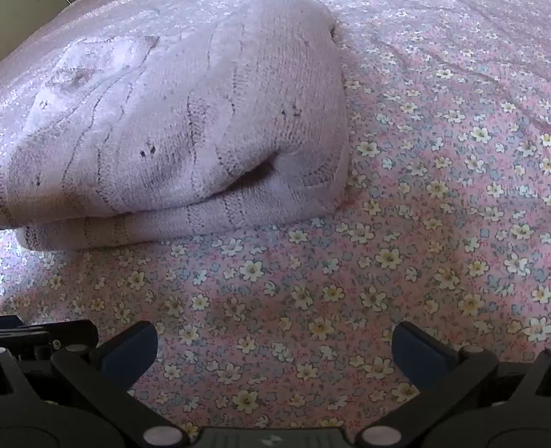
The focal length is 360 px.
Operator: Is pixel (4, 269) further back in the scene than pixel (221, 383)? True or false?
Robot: True
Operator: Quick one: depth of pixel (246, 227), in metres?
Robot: ~0.206 m
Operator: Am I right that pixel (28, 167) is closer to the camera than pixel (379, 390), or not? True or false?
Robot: False
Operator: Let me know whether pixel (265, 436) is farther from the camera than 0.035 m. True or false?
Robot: True
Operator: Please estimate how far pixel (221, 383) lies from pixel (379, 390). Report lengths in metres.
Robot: ~0.071 m
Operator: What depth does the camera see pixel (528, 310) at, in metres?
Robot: ~0.141 m
